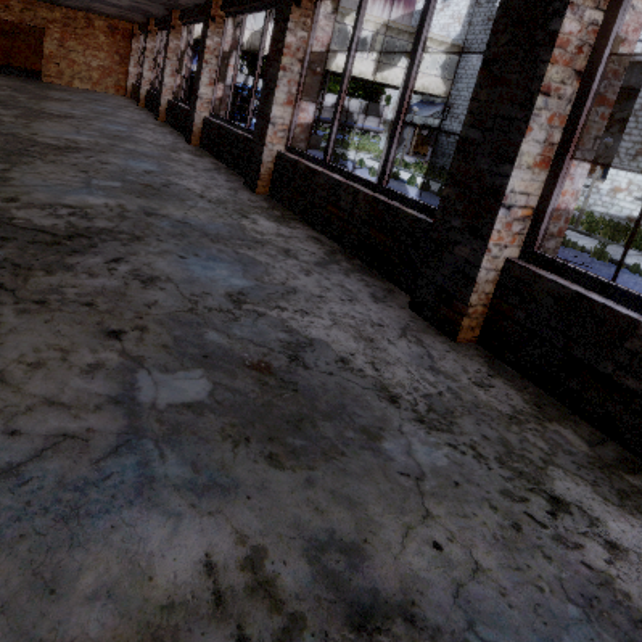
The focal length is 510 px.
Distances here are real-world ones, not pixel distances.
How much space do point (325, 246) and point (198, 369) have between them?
3.14m

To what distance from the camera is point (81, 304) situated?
10.2 feet

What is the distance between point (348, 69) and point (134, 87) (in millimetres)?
18457

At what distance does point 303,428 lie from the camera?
2.59 metres

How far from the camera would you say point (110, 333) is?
2899 mm

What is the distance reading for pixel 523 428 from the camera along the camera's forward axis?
3142 millimetres

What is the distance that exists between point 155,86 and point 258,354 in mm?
18287

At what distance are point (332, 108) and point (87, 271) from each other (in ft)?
178

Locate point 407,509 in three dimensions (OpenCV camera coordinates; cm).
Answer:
(33, 74, 230)

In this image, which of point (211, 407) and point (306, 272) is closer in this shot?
point (211, 407)

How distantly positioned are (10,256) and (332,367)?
244 centimetres

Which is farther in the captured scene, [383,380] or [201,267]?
[201,267]

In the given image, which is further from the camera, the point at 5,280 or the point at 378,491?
the point at 5,280

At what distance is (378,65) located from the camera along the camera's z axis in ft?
93.7

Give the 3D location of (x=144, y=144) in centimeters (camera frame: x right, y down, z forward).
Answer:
(-360, -359, 970)

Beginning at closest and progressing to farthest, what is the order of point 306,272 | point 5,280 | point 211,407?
point 211,407 < point 5,280 < point 306,272

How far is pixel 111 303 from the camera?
3.24 meters

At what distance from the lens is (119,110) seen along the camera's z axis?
596 inches

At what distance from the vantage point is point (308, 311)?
3.91 m

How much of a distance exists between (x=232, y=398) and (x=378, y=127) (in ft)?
185

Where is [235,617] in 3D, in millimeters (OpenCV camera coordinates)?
(-269, 867, 1668)

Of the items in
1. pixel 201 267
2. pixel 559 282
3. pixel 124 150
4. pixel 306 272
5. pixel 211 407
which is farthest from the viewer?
pixel 124 150

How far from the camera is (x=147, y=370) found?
2.67 meters
